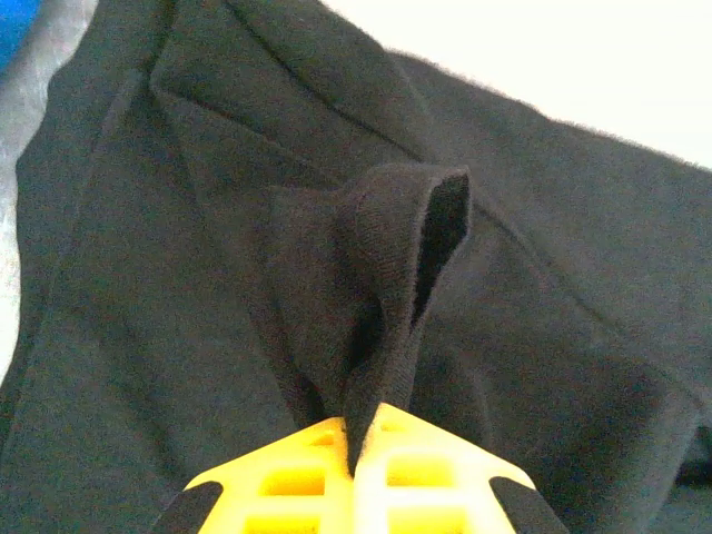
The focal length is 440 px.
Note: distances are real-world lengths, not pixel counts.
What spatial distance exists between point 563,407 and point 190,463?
167 mm

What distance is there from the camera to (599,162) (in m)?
0.21

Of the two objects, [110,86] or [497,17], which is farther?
[497,17]

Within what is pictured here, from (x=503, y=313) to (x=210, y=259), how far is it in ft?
0.43

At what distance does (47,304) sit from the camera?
161mm

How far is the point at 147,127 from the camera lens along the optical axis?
0.17m

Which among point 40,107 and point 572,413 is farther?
point 572,413

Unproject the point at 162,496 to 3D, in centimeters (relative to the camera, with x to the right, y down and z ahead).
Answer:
(-7.3, 8.9, 16.9)

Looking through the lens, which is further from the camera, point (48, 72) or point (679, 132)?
point (679, 132)

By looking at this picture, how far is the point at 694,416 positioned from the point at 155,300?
0.856 ft

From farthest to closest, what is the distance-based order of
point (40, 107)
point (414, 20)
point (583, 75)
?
point (583, 75)
point (414, 20)
point (40, 107)

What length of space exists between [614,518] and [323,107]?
0.23m

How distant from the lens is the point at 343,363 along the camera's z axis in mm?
90

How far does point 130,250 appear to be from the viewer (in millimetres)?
169

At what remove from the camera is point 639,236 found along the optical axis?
220mm

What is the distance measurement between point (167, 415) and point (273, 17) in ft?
0.55

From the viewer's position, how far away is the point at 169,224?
172mm

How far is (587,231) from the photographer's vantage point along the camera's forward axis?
21.2 centimetres

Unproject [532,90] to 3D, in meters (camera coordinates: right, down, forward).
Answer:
(0.089, -0.087, 0.212)

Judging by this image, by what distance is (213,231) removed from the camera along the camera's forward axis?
0.17 metres

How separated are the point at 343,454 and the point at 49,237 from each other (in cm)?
14.9

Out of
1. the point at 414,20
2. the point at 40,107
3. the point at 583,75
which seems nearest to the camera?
the point at 40,107

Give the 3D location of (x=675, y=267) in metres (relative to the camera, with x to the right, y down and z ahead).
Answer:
(0.170, 0.000, 0.226)
